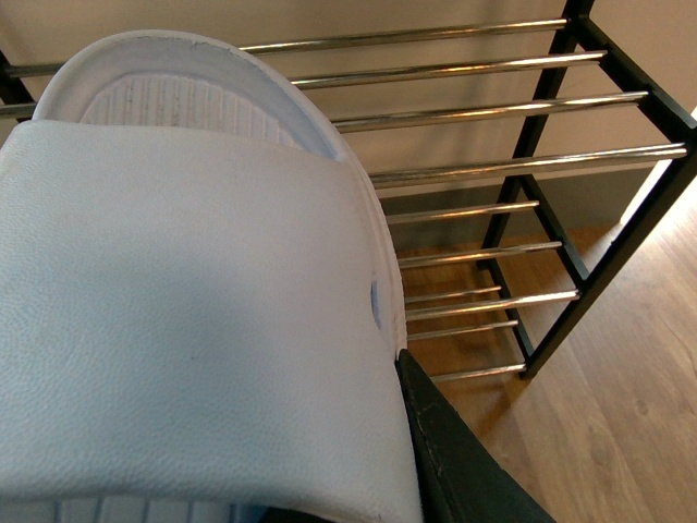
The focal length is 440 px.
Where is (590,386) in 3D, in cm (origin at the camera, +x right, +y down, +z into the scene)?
(30.9, 15.3, 54.9)

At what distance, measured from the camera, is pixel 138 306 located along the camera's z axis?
61mm

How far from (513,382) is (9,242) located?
578mm

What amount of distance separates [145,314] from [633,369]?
25.62 inches

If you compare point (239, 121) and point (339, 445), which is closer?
point (339, 445)

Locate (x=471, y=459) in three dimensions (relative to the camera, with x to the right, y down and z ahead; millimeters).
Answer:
(19, 29, 66)

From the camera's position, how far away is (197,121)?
0.123 metres

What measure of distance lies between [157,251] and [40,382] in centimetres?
2.3

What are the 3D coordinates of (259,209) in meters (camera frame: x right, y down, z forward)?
(-0.016, -0.010, 0.076)

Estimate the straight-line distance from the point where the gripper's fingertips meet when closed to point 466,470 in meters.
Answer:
0.038

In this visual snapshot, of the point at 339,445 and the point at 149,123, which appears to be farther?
the point at 149,123

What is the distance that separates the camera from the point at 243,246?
0.070 meters

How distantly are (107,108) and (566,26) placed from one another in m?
0.401

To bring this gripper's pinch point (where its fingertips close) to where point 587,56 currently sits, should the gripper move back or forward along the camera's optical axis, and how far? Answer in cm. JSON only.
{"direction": "forward", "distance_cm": 23.5}

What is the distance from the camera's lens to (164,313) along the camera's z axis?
6.2 cm

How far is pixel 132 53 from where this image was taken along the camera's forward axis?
11.5 cm

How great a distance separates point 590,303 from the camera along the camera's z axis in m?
0.425

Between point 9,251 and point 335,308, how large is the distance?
0.163 ft

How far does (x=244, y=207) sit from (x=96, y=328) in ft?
0.098

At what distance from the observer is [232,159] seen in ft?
0.270

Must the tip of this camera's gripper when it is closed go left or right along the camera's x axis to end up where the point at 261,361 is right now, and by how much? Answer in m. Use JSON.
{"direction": "left", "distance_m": 0.020}

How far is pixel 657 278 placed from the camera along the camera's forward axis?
644mm

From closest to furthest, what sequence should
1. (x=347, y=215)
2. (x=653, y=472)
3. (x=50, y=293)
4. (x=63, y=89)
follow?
1. (x=50, y=293)
2. (x=347, y=215)
3. (x=63, y=89)
4. (x=653, y=472)

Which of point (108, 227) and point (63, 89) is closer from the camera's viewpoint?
point (108, 227)

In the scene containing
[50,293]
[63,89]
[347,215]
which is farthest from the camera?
[63,89]

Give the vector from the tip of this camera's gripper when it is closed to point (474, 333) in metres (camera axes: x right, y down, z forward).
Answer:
(0.166, 0.071, 0.500)

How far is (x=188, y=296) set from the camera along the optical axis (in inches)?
2.50
